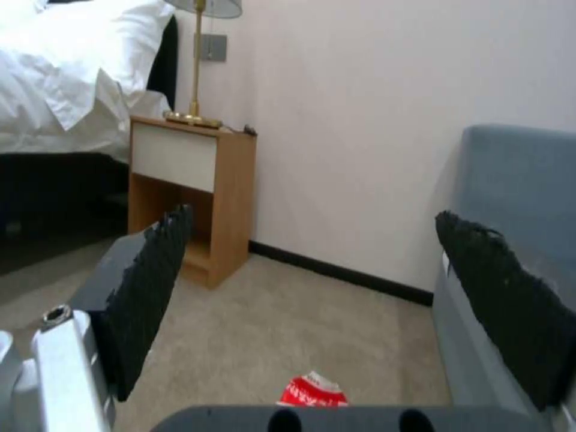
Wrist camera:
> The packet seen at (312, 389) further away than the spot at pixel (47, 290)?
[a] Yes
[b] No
b
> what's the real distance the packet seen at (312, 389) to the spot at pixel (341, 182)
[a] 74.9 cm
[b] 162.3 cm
a
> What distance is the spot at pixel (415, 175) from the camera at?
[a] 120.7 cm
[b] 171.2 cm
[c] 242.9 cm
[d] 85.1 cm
a
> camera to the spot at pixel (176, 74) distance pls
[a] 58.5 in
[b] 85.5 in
a
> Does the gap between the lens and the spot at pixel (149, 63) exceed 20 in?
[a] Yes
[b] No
a
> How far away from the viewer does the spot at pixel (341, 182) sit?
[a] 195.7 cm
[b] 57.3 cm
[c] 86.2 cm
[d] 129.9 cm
d
